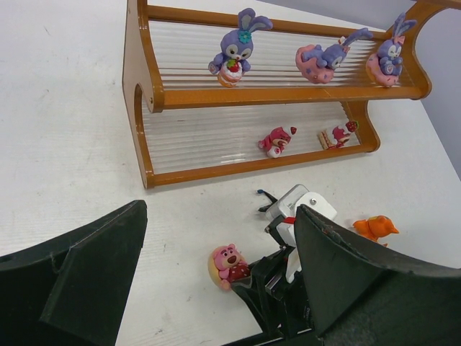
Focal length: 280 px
Question: Is the pink toy near 277,140 situated to the left of the gripper? (Y/N)
Answer: N

Question: can you tell me if the pink toy near 277,140 is down or up from the purple long-eared toy near 231,64 in the picture?
Answer: down

Question: Okay, so there's the pink toy near 277,140. Is the purple long-eared toy near 231,64 farther from the camera than that, or closer?
Answer: closer

